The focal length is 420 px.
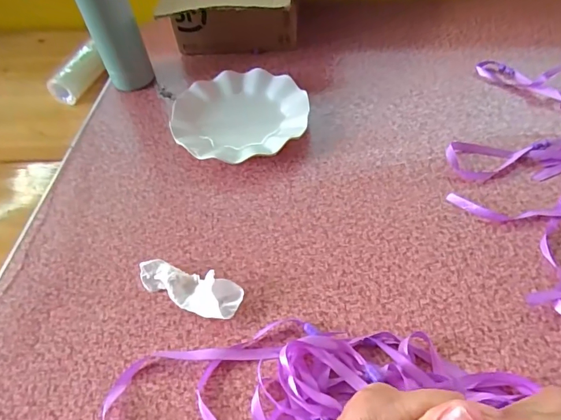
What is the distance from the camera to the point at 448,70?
24.43 inches

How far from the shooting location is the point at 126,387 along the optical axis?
369 millimetres

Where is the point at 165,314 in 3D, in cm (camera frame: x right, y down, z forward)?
(-11.3, 10.2, 41.1)

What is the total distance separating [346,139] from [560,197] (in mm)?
247

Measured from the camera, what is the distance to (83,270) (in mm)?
446

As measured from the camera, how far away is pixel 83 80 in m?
0.658

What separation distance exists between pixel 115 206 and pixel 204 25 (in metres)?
0.326

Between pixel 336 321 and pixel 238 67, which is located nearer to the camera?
pixel 336 321

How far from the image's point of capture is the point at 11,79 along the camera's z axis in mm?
703

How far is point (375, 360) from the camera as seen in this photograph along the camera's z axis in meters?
0.370

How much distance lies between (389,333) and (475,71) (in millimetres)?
428

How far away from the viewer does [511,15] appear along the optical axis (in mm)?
708

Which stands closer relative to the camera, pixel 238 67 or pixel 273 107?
pixel 273 107

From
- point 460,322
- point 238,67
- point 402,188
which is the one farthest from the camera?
point 238,67

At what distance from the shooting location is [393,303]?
40.2cm

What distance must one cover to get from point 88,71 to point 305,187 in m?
0.417

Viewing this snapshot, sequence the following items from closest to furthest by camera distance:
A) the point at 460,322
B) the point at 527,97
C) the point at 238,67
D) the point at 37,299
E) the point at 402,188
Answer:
the point at 460,322 < the point at 37,299 < the point at 402,188 < the point at 527,97 < the point at 238,67

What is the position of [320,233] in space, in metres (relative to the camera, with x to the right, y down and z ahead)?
(0.044, 0.026, 0.457)

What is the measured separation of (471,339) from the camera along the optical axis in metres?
0.376

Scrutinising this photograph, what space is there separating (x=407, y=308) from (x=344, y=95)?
1.086 ft

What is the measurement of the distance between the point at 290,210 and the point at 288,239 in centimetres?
4.1

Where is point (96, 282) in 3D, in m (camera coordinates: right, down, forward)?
(-0.193, 0.076, 0.437)

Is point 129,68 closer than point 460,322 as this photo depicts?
No
